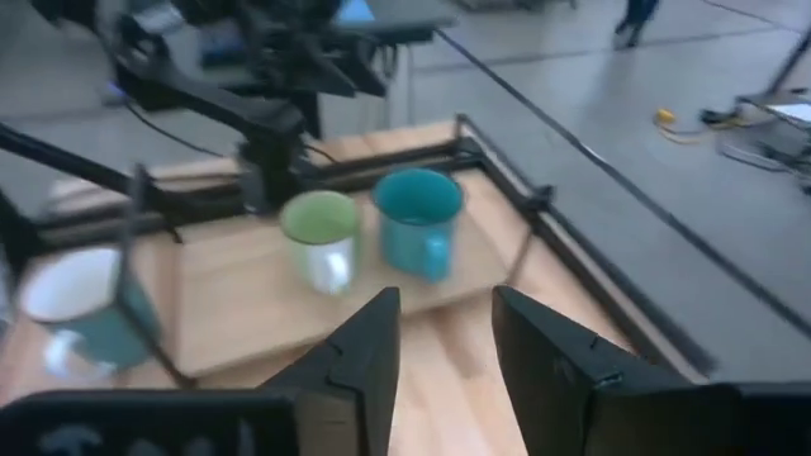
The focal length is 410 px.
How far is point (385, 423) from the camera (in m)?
0.082
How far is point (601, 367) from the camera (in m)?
0.062
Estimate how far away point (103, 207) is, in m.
0.635
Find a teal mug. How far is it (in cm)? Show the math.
Location: (418, 196)
Edges: (404, 270), (423, 169)
Size in the image = sqrt((423 - 404)^2 + (270 - 169)^2) = 103 px
True size ≈ 13.2 cm
Depth = focal length * true size / size in the image = 410 * 13.2 / 103 = 52.5 cm
